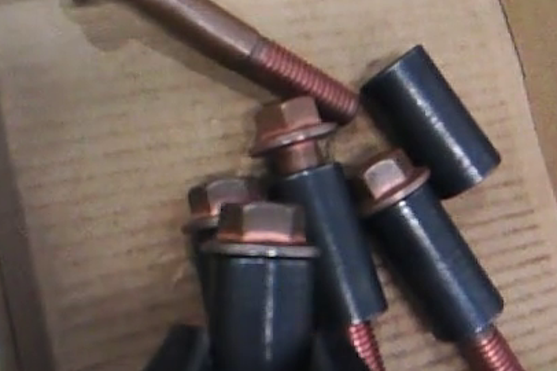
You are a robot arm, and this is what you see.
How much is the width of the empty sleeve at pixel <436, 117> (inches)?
0.6 in.
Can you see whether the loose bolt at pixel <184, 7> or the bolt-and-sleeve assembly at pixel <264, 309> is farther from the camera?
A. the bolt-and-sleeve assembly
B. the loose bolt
B
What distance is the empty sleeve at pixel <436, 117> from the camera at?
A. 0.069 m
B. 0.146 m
B
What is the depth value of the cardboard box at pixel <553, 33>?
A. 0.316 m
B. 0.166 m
B
